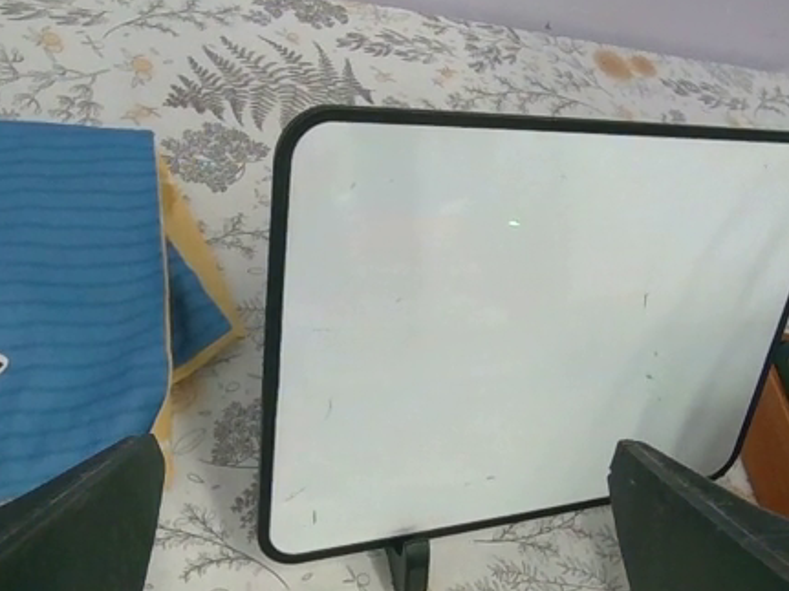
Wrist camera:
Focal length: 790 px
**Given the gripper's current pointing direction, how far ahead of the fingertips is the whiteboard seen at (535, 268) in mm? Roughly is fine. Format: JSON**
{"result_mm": 175}

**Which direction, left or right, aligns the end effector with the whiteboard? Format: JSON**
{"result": "right"}

